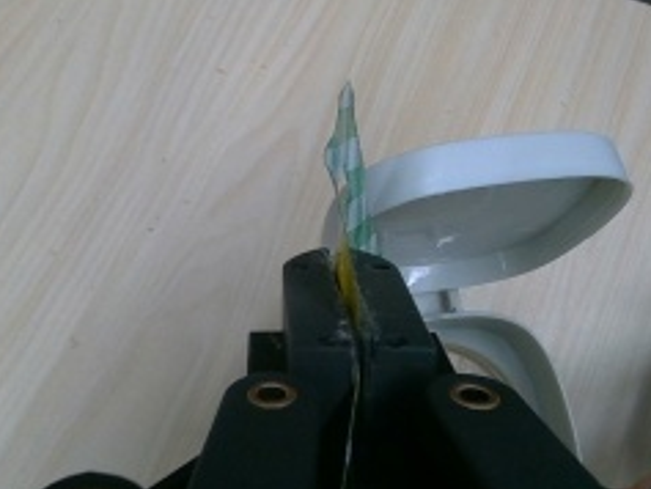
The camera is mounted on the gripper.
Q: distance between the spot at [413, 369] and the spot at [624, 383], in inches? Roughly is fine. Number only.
11
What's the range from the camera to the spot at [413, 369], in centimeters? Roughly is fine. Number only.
8
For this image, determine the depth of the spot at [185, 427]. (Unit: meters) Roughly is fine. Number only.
0.27
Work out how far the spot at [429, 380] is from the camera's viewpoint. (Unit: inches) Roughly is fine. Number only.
3
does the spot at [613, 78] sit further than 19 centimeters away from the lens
yes
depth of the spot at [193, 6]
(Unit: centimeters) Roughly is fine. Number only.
35
